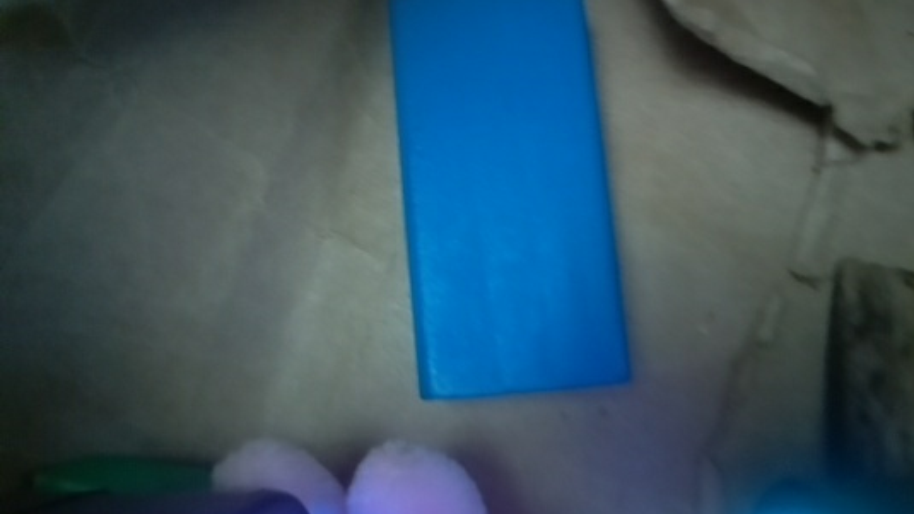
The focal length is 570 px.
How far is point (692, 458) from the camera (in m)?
0.089
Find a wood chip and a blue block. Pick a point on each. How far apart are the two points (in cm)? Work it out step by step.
Wood chip: pixel (906, 367), depth ≈ 7.7 cm
Blue block: pixel (506, 183), depth ≈ 7.9 cm
Difference in the image plane ≈ 6.2 cm
Depth difference = 7.9 − 7.7 = 0.2 cm
Straight-line distance = √(difference in the image plane² + depth difference²) = √(6.2² + 0.2²) = 6.2 cm
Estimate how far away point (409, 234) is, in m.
0.079
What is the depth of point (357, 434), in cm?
9.0
